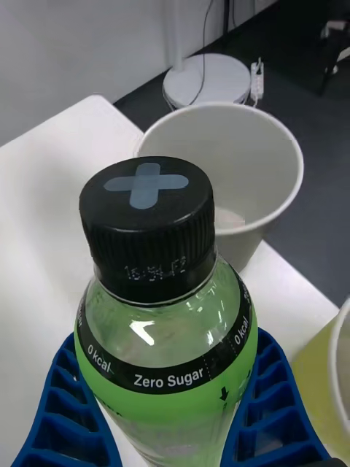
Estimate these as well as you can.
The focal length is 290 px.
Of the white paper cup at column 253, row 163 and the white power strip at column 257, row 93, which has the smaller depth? The white paper cup
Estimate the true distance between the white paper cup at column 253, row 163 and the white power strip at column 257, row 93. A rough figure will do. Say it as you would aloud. Sixty-three inches
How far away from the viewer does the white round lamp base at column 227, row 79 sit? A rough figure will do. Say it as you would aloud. Seventy-three inches
